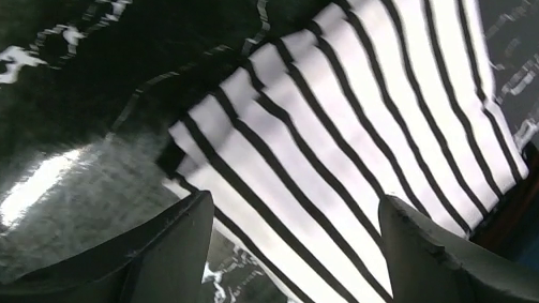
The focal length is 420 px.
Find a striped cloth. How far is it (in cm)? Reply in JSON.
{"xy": [369, 105], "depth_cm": 21.7}
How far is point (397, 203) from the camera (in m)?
0.130
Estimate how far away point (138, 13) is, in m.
0.166
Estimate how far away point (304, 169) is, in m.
0.205
